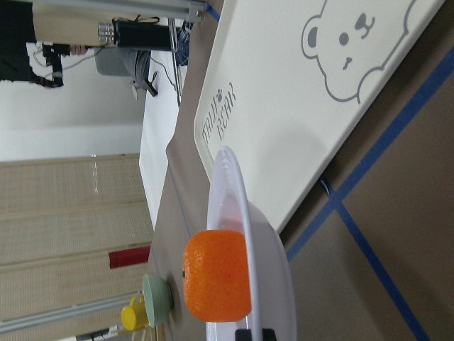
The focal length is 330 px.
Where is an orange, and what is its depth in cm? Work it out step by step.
Location: (215, 257)
Edge pixels: (212, 230), (219, 321)
Size in the image = √((219 − 212)² + (321 − 230)²) = 91 px
Physical size ≈ 5.2 cm
Distance = focal length × physical size / size in the image = 330 × 5.2 / 91 = 18.9 cm
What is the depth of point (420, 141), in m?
0.210
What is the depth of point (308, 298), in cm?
33.2
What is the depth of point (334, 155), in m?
0.271
